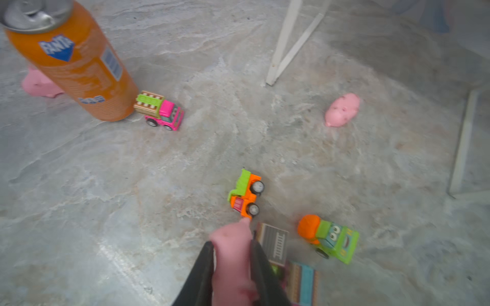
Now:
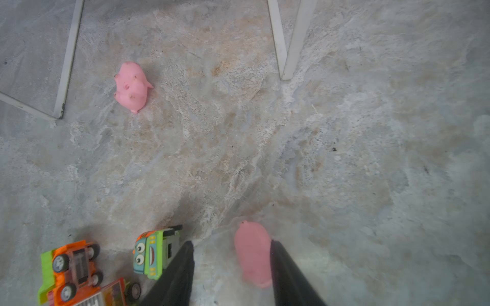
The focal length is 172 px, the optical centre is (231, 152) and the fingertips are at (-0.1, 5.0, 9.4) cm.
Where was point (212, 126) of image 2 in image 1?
[379, 181]
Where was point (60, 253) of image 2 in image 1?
[259, 181]
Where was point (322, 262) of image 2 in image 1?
out of view
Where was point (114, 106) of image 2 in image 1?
[311, 108]
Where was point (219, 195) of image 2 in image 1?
[363, 233]
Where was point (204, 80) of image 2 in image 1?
[386, 145]
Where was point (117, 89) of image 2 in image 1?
[337, 105]
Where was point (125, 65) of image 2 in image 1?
[353, 95]
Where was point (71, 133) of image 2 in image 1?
[273, 101]
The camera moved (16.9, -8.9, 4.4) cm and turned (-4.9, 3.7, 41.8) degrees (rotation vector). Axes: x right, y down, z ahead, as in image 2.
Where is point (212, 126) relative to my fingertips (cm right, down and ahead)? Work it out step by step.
In image 1: (379, 181)
Lens distortion: small
Without the rotation = (379, 181) rotated by (4.9, -3.7, -41.8) degrees = (341, 68)
Disparity in x = 341 - 212 = 129 px
Pixels from centre = 341 - 231 = 110 px
Depth = (focal length · move right - pixels from centre · move ahead) / disparity = (172 · 16.9 - 110 · 4.4) / 129 = (2906.8 - 484) / 129 = 2422.8 / 129 = 18.8 cm
Right of the camera = (x - centre x) · depth / focal length = (212 - 231) · 18.8 / 172 = -2.1 cm
Down from the camera = (y - centre y) · depth / focal length = (126 - 152) · 18.8 / 172 = -2.8 cm
Offset = (right, down, depth) - fingertips = (-2.1, -2.8, 18.8) - (-0.1, 5.0, 9.4) = (-2.0, -7.8, 9.4) cm
If I closed now, would that point be between the fingertips? no
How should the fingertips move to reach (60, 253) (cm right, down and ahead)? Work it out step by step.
In image 1: (259, 181)
Lens distortion: small
Without the rotation = (259, 181) rotated by (4.9, -3.7, -41.8) degrees = (255, 145)
Disparity in x = 255 - 60 = 195 px
Pixels from centre = 255 - 231 = 24 px
Depth = (focal length · move right - pixels from centre · move ahead) / disparity = (172 · 16.9 - 24 · 4.4) / 195 = (2906.8 - 105.6) / 195 = 2801.2 / 195 = 14.4 cm
Right of the camera ≈ -14.3 cm
Down from the camera ≈ 8.0 cm
Offset = (right, down, depth) - fingertips = (-14.3, 8.0, 14.4) - (-0.1, 5.0, 9.4) = (-14.2, 3.0, 5.0) cm
If I closed now, would that point be between the fingertips? no
